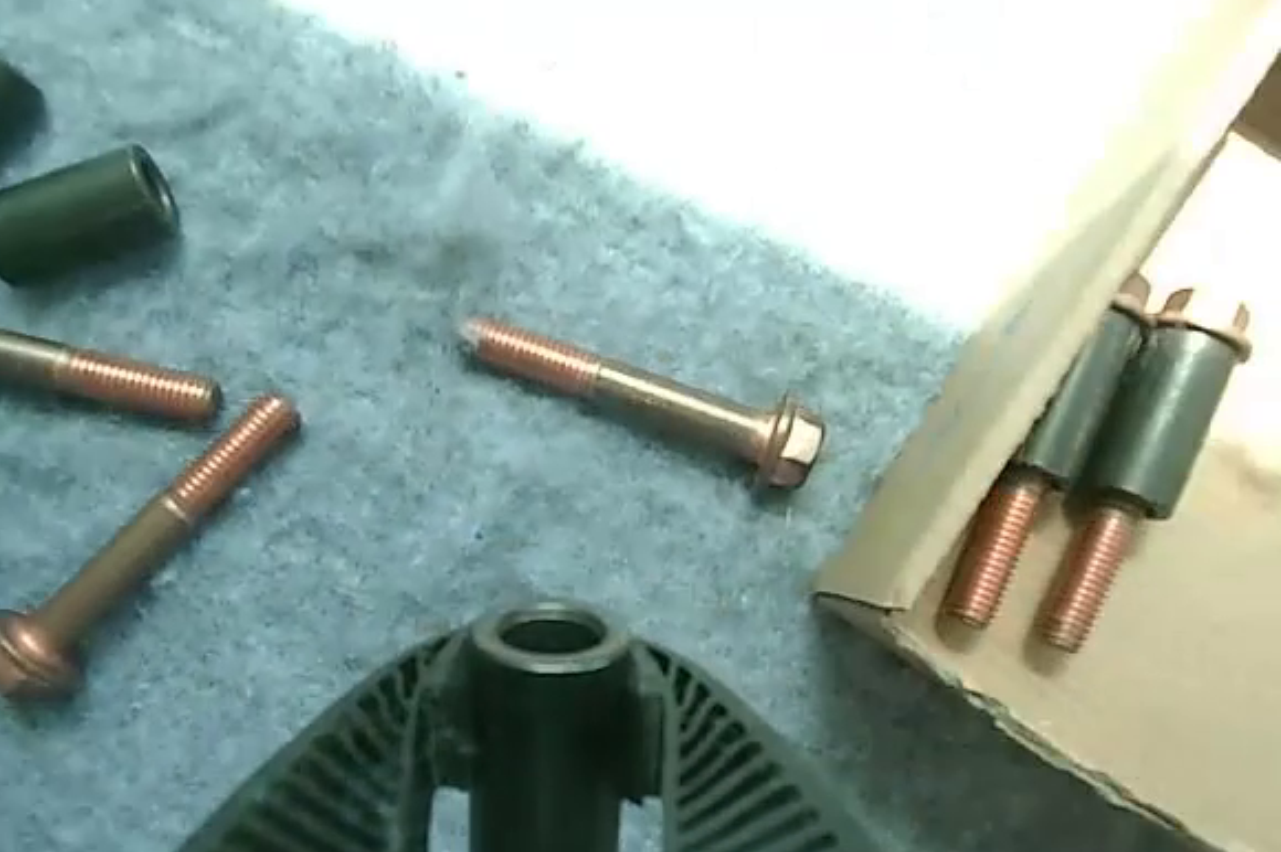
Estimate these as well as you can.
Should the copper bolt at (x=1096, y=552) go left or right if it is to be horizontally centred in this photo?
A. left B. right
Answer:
A.
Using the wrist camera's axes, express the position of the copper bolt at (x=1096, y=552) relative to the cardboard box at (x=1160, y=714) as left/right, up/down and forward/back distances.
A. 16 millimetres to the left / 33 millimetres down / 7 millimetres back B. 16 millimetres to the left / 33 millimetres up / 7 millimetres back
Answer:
B.
